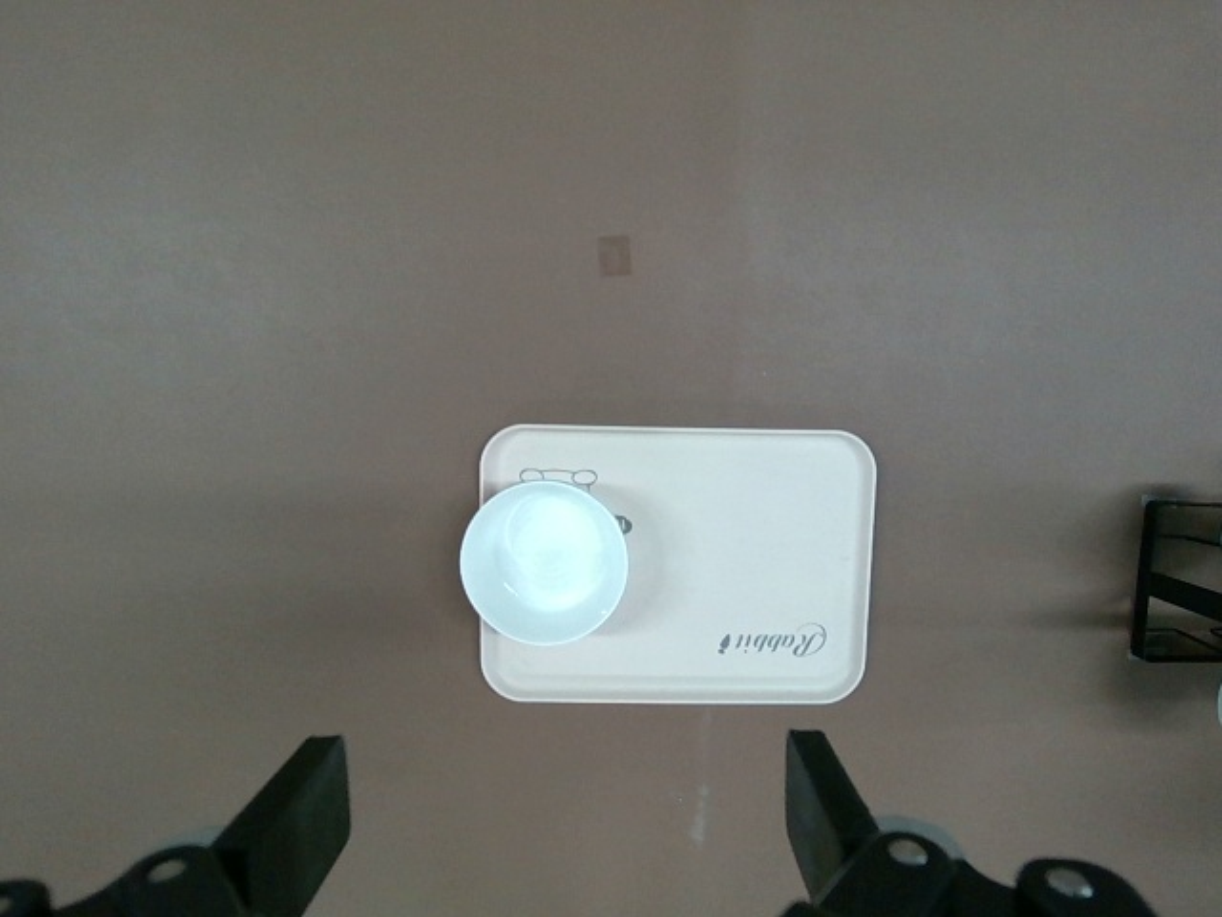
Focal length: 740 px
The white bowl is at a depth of 0.565 metres.
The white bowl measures 0.119 metres across.
